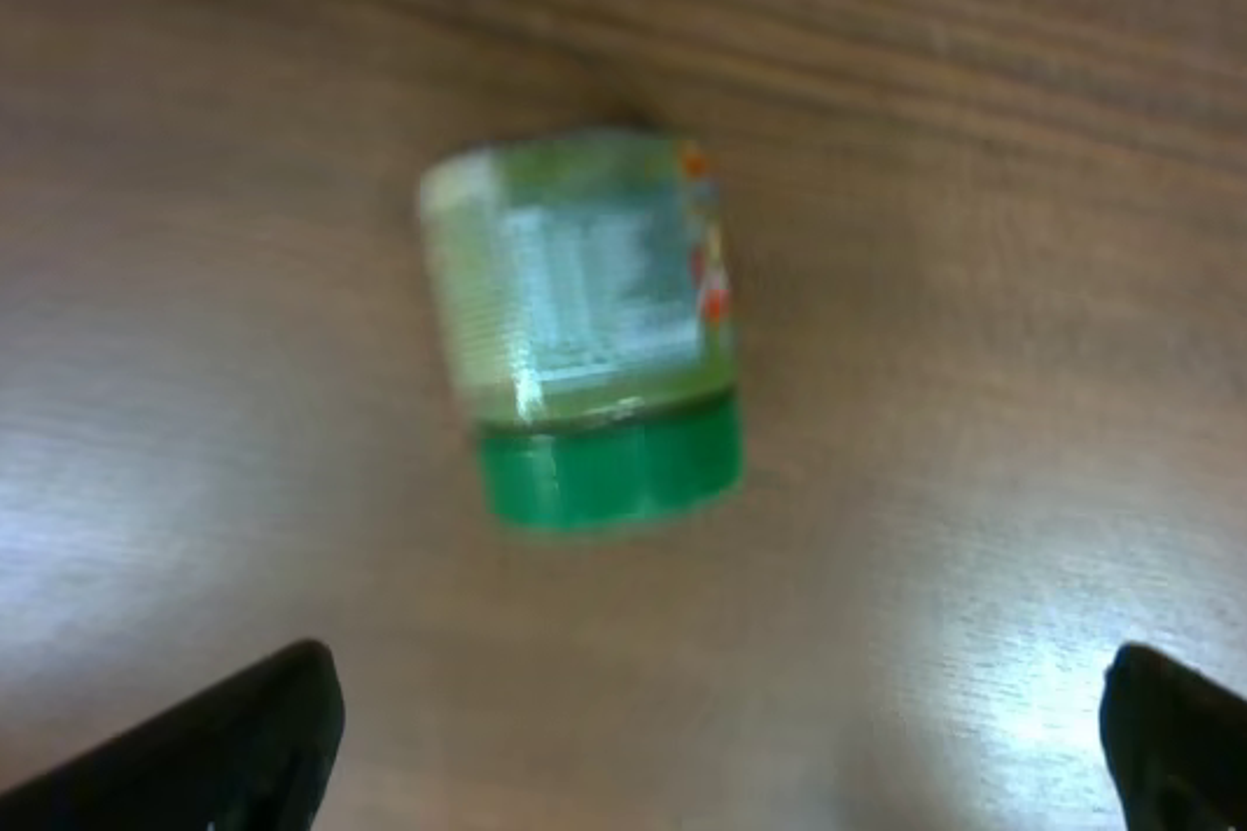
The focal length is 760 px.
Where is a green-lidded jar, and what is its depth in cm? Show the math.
Position in the image: (570, 222)
Endpoints: (556, 137), (621, 522)
Span in the image = sqrt((621 - 556)**2 + (522 - 137)**2) = 390 px
Physical span ~ 8.1 cm
Distance from the camera = focal length * physical span / span in the image = 760 * 8.1 / 390 = 15.8 cm
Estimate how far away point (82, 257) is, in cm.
22.2
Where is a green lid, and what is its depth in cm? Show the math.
Position in the image: (622, 472)
Endpoints: (486, 489), (742, 449)
Span in the image = sqrt((742 - 486)**2 + (489 - 449)**2) = 259 px
Physical span ~ 6.0 cm
Distance from the camera = focal length * physical span / span in the image = 760 * 6.0 / 259 = 17.6 cm
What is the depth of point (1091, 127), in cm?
20.7
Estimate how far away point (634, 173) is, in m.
0.157
